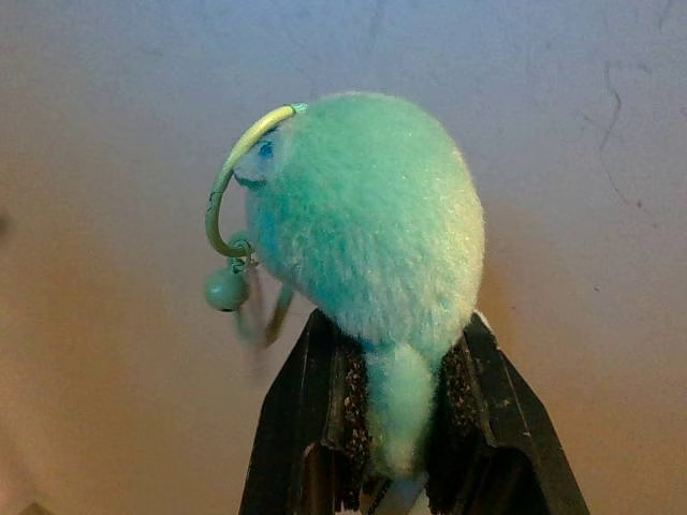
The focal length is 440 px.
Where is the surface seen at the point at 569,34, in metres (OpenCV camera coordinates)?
(0.087, -0.084, 0.167)

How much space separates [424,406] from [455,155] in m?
0.050

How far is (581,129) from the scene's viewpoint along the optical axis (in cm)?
17.4

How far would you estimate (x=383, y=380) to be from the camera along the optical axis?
0.245ft

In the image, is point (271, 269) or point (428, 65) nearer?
point (271, 269)

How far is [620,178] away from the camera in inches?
6.79

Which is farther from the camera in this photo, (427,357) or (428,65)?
(428,65)

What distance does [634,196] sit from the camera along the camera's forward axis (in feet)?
0.566

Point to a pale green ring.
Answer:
(227, 175)

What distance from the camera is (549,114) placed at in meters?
0.177

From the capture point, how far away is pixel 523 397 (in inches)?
2.79

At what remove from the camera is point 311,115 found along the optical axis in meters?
0.086

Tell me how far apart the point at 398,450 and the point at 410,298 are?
2.7 centimetres

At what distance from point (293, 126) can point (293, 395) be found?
0.165 ft

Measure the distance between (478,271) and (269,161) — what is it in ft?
0.146

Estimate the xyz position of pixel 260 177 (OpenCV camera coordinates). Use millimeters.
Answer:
(-16, -14, 84)

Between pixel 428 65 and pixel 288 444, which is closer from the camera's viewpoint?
pixel 288 444

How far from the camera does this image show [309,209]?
3.05 inches
